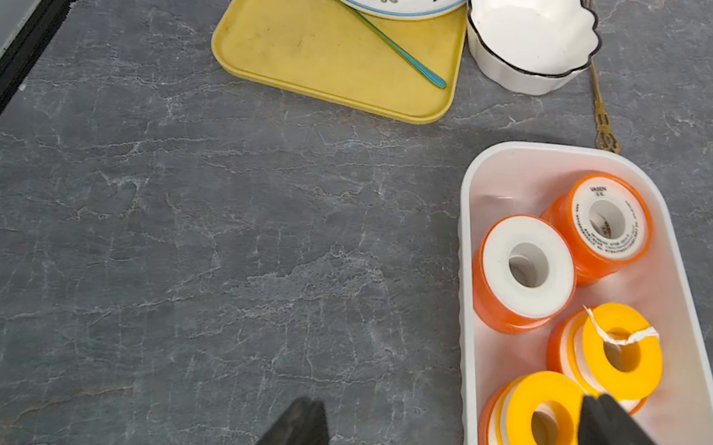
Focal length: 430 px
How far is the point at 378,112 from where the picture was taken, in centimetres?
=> It's about 38.8 cm away.
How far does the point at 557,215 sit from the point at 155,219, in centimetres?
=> Best guess: 30.5 cm.
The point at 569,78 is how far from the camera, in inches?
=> The camera is 14.8 in from the point at 569,78.
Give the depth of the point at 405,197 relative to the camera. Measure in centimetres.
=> Its depth is about 36.6 cm.
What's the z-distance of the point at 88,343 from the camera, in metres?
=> Around 0.333 m.
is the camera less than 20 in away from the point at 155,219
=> Yes.
